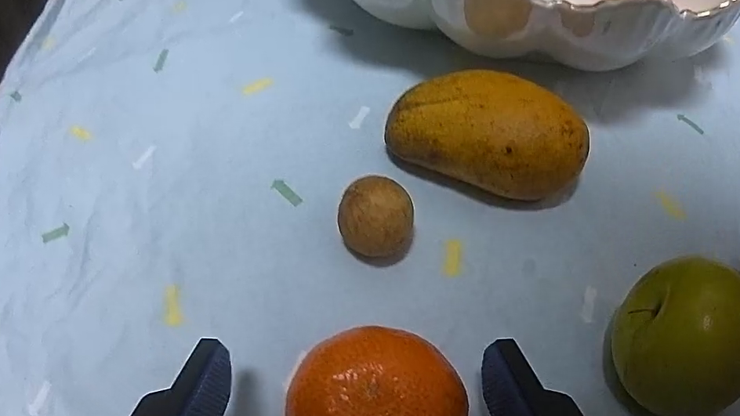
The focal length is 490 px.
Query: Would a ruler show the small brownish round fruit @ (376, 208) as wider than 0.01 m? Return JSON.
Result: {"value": true}
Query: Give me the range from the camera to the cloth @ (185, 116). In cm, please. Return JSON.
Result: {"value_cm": 21.1}
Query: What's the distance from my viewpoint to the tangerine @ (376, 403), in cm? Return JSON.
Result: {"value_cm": 10.3}
